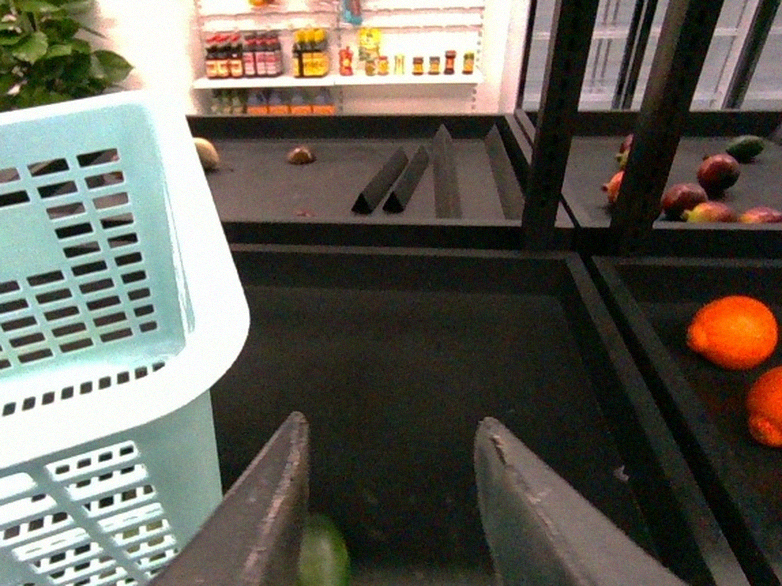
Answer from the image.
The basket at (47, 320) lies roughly 37.8 centimeters from the fingertips.
